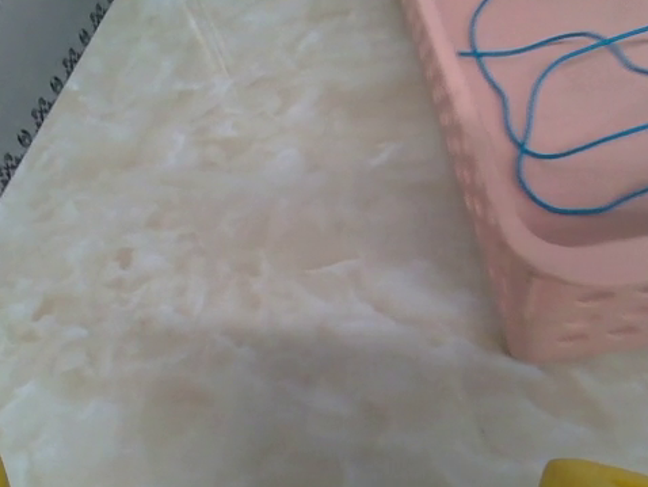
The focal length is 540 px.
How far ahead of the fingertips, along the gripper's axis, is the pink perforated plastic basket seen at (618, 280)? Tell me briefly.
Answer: 2.9 centimetres in the pointing direction.
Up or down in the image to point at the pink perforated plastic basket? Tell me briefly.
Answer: Camera frame says up.
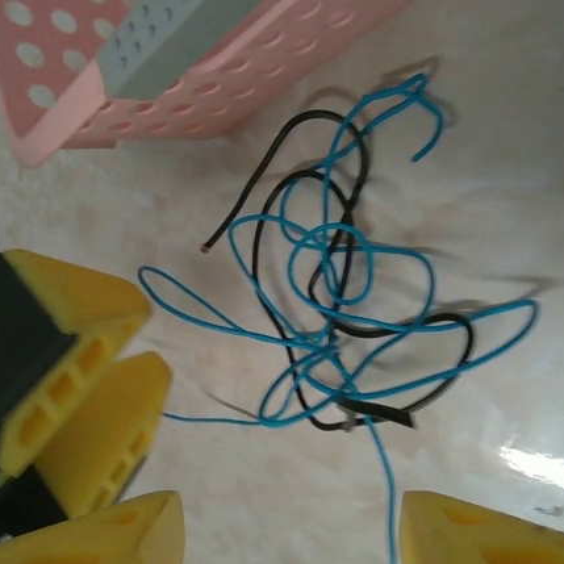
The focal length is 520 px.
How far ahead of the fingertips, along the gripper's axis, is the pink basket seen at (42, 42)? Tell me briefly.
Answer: 13.7 centimetres in the pointing direction.
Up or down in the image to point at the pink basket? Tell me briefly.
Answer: Camera frame says up.
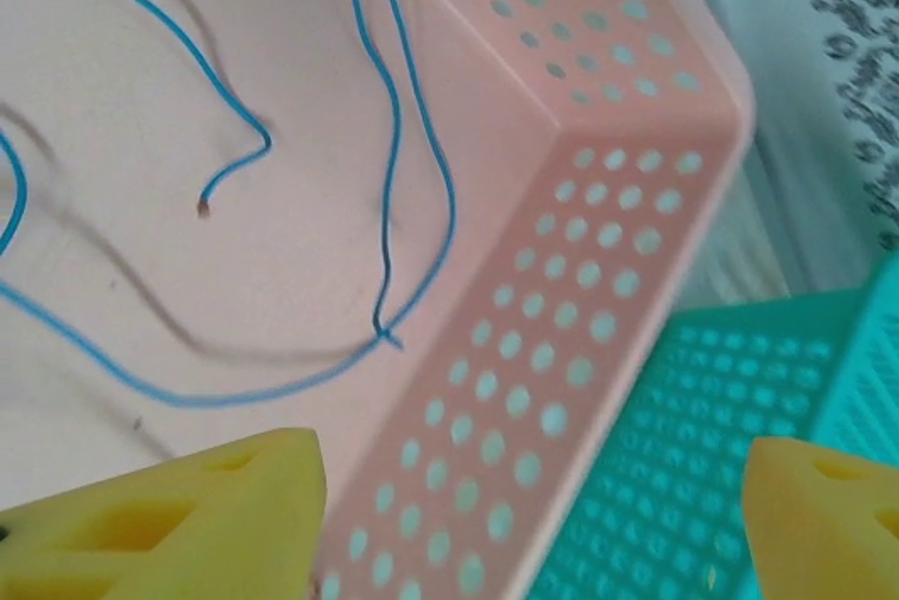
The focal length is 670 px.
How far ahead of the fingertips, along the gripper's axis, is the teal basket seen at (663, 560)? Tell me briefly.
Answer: 7.9 centimetres in the pointing direction.
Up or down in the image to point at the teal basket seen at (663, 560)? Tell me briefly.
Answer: Camera frame says down.
